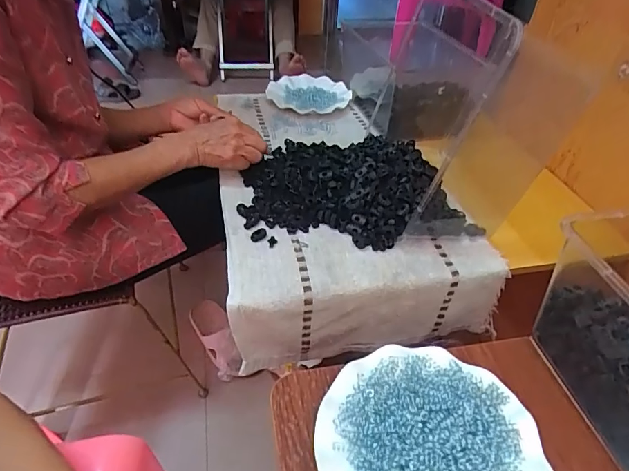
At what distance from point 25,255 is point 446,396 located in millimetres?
573

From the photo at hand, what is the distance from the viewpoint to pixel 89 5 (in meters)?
1.75

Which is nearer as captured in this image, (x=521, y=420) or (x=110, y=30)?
(x=521, y=420)

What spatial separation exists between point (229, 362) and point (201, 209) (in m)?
0.36

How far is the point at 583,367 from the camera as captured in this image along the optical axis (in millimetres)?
379

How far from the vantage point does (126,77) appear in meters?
1.77

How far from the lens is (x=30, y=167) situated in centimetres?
50.9

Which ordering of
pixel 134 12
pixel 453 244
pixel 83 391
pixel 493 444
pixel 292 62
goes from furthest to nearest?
pixel 134 12, pixel 292 62, pixel 83 391, pixel 453 244, pixel 493 444

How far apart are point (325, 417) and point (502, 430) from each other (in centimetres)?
14.9

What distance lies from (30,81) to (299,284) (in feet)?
1.38

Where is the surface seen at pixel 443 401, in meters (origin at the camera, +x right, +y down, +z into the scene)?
(0.111, 0.143, 0.360)

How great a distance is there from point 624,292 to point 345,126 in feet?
1.91

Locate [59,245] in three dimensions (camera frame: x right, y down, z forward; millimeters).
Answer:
(-369, 14, 603)

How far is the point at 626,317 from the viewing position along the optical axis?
0.43 m

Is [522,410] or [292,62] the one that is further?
[292,62]

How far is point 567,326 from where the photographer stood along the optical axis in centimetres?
39.7

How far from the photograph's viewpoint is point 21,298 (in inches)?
25.16

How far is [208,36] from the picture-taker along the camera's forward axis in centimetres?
185.3

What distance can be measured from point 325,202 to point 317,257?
3.75 inches

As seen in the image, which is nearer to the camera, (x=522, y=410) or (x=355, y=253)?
(x=522, y=410)

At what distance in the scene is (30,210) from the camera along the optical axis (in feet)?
1.73

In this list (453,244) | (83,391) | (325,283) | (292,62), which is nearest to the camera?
(325,283)

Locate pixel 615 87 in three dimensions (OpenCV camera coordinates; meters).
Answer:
(0.439, -0.216, 0.610)
